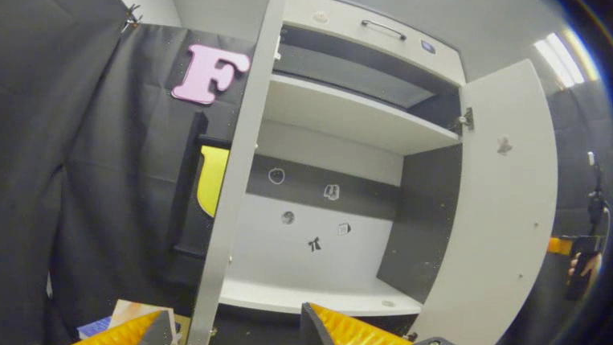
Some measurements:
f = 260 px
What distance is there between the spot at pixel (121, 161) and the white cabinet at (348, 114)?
Approximately 90.4 centimetres.
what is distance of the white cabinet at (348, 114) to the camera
Around 58.6 centimetres.
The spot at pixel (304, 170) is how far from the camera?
About 74.3 centimetres.
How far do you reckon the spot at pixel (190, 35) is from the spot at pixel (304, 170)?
~107.5 centimetres
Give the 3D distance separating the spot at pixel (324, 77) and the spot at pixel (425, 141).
Roughly 35.0 centimetres.
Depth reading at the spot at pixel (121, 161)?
I'd estimate 86.1 centimetres.
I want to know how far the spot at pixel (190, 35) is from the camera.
Its depth is about 110.3 centimetres.
